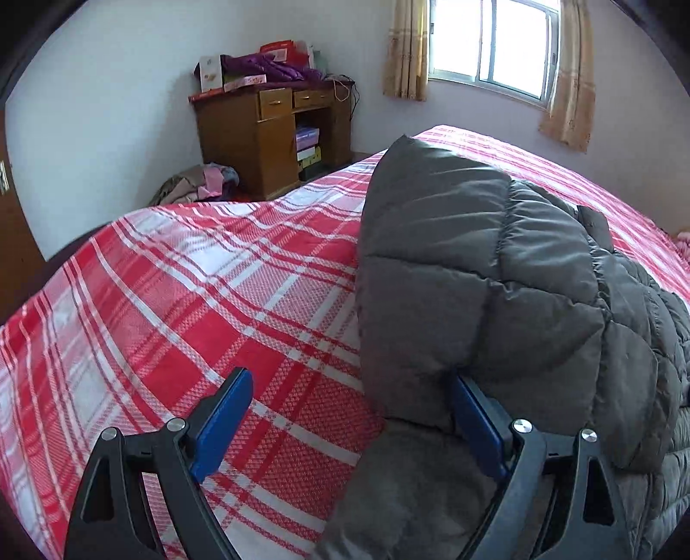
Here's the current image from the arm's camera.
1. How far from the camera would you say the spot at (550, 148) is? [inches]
about 52.4 in
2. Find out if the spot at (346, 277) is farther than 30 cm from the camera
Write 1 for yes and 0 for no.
0
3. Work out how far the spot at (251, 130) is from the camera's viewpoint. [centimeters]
about 114.2 cm
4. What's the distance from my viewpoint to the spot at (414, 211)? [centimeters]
about 15.6 cm
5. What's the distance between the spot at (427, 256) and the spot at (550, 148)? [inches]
about 86.8 in
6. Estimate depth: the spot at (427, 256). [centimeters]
about 14.3 cm
